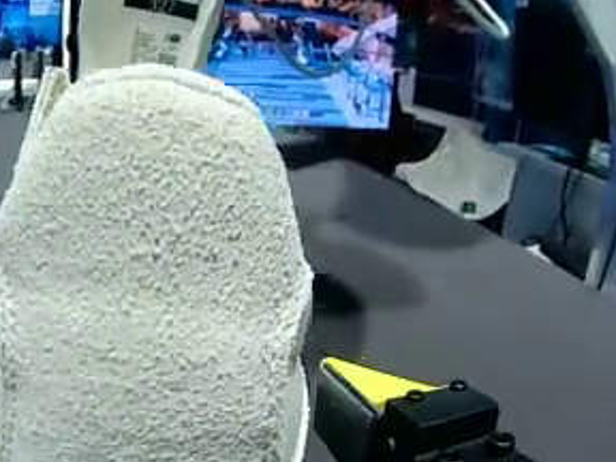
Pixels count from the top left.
Which is closer to where the photo was taken from, the spot at pixel <428, 259> or the spot at pixel <525, 450>? spot at pixel <525, 450>
Any idea how far the spot at pixel <420, 217> is from the spot at pixel <347, 418>? (Unit: mm) 338
what is distance of the spot at pixel <347, 418> to the camera
(Unit: mm) 99
Judging from the image, how far is the spot at pixel <490, 244> from the spot at pixel <525, 450>? (Unit: mm) 237
Depth to the spot at pixel <499, 191>, please. (Unit: mm) 1974
